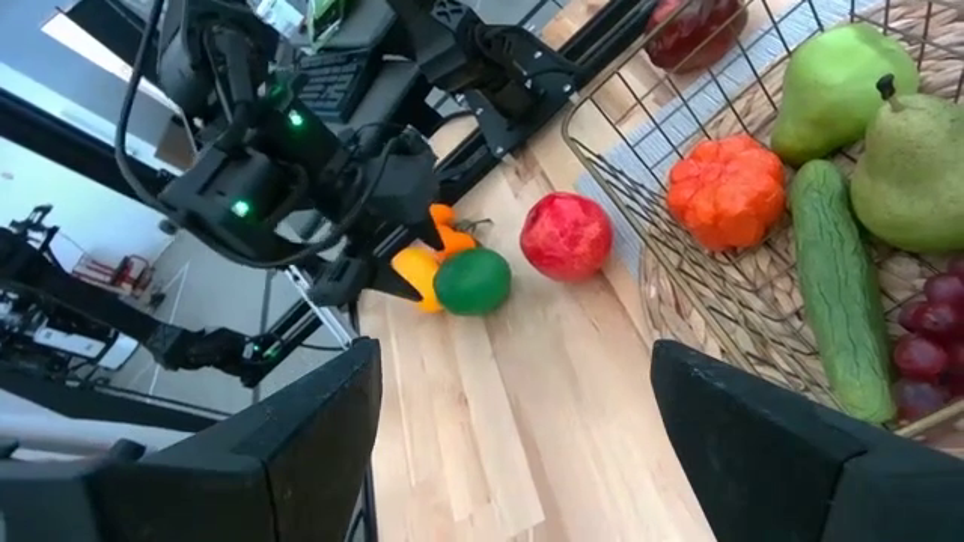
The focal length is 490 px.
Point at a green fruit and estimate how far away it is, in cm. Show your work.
Location: (473, 277)
Endpoints: (434, 281), (509, 281)
Size in pixels = 509 - 434 = 75 px
Real size: about 7.9 cm
Distance = focal length * real size / size in pixels = 490 * 7.9 / 75 = 51.6 cm
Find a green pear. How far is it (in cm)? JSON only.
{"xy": [848, 54], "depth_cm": 29.7}
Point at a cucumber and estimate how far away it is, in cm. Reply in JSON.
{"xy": [835, 265], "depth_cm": 28.0}
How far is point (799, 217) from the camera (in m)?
0.31
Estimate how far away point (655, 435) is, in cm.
35.6
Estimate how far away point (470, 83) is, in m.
0.56
